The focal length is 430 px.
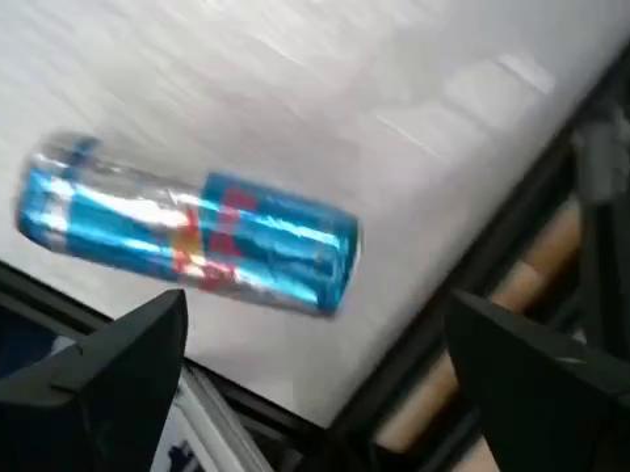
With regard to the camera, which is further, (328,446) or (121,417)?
(328,446)

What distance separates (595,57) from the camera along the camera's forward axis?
224mm

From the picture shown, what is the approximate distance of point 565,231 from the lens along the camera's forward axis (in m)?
0.234

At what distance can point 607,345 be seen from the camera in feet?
0.458

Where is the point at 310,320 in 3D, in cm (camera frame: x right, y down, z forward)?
(-0.3, 4.9, 24.7)

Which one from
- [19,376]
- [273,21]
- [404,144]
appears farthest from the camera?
[404,144]

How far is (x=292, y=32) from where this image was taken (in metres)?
0.202

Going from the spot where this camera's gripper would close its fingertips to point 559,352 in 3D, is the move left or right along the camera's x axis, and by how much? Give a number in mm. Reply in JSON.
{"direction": "right", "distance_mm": 39}

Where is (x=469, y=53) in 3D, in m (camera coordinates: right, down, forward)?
(0.076, -0.090, 0.215)

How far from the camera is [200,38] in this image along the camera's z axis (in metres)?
0.197

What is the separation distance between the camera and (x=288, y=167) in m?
0.220

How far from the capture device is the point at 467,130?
0.226m

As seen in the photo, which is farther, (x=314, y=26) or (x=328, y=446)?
(x=328, y=446)

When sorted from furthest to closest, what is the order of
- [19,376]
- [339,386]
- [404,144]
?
[339,386]
[404,144]
[19,376]

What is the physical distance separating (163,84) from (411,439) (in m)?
0.241

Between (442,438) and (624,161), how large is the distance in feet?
0.567

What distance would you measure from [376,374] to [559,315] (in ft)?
0.352

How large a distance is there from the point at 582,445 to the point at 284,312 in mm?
185

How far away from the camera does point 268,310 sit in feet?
0.794

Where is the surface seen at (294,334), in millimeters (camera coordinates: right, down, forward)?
(-12, 58, 248)

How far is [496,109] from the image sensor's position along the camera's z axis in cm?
22.5

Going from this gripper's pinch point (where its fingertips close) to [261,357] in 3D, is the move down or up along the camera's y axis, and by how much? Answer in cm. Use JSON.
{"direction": "down", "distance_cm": 5.3}

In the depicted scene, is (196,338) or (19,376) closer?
(19,376)

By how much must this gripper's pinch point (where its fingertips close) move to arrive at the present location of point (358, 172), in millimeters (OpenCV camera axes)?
(21, -52, 116)

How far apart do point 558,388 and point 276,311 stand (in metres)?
0.182

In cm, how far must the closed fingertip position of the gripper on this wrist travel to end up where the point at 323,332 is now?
14.5

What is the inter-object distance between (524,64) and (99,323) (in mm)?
264
